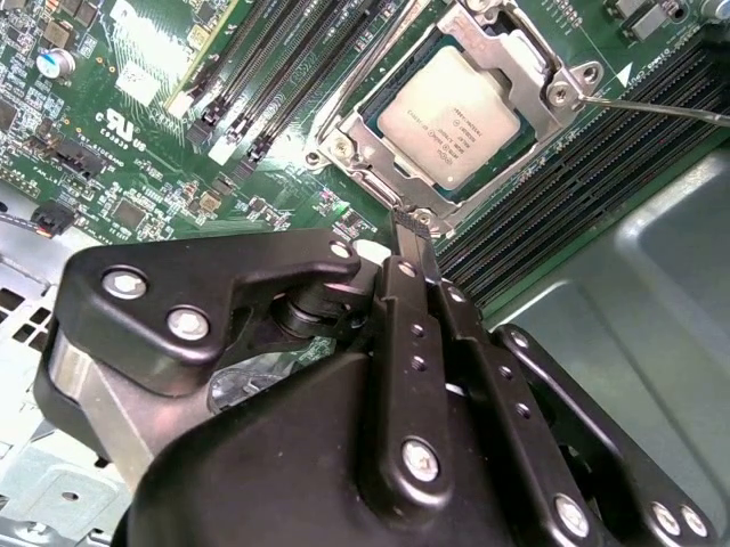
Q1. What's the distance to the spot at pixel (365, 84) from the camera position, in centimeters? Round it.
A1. 17 cm

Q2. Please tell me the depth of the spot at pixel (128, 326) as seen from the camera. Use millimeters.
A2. 66 mm

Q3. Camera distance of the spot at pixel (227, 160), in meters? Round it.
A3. 0.17 m

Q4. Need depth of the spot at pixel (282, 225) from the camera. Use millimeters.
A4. 200 mm

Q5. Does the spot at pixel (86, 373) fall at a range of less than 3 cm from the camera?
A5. no

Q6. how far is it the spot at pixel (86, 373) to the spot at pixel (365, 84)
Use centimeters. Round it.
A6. 13 cm

